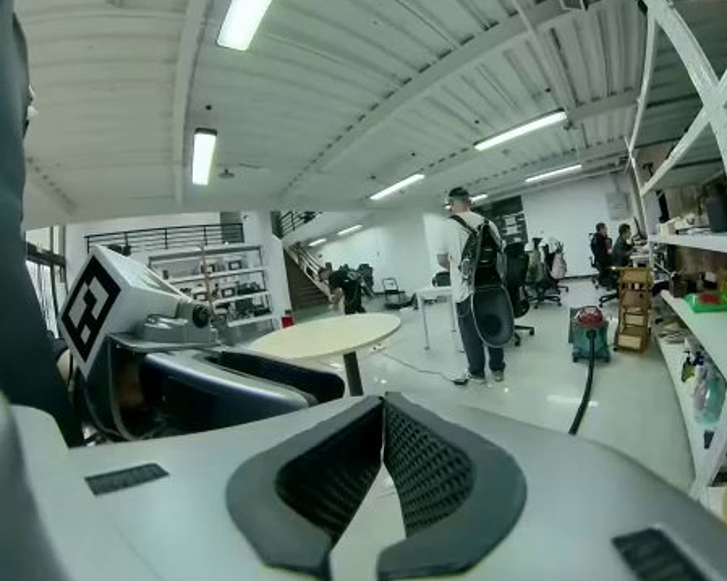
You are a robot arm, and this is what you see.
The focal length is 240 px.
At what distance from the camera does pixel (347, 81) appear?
It's roughly 203.5 centimetres from the lens.

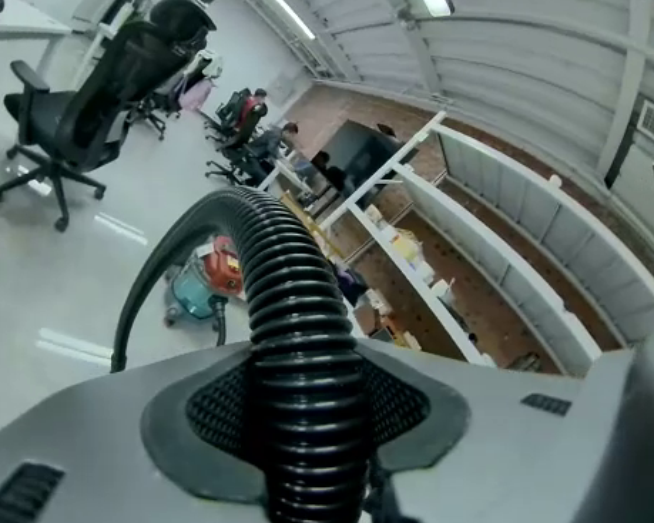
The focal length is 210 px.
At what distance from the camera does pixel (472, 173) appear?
It's roughly 143.5 centimetres from the lens.

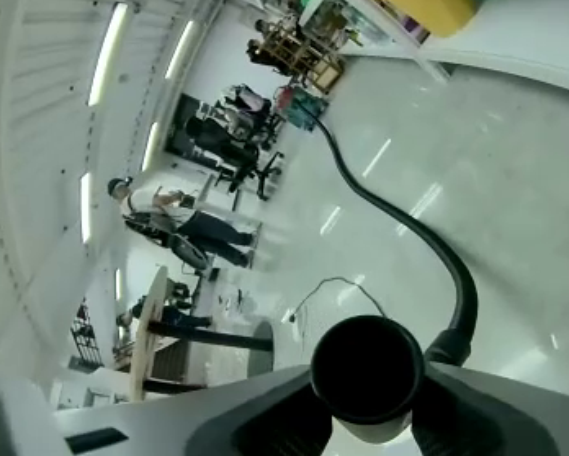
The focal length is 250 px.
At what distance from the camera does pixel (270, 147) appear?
It's roughly 471.0 centimetres from the lens.

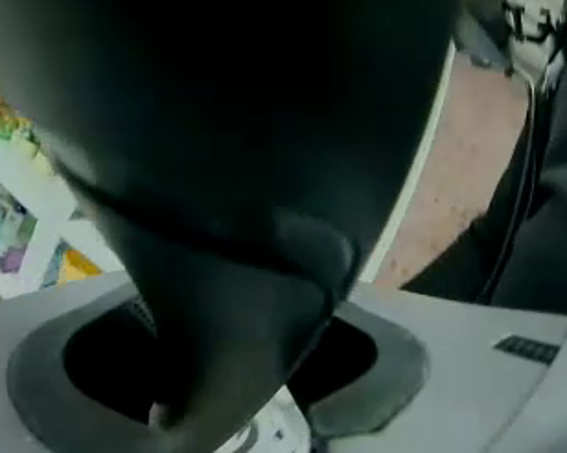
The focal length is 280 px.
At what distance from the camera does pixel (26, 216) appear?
It's roughly 109.2 centimetres from the lens.

